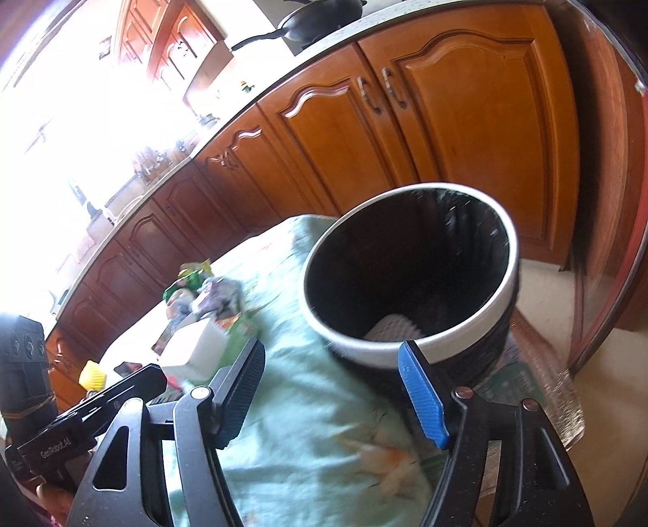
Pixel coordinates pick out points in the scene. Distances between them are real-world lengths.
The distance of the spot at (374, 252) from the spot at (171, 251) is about 150.9 cm.
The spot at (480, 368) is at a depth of 17.0 cm.
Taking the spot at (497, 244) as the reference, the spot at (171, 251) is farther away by 117.1 cm.
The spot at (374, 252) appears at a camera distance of 30.4 cm.
